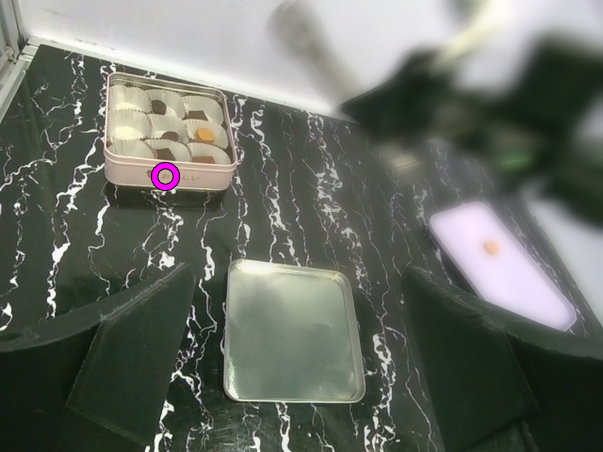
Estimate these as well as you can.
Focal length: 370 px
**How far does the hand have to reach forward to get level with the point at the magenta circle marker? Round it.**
About 12 inches

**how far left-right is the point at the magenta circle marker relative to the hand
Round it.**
Left by 8 inches

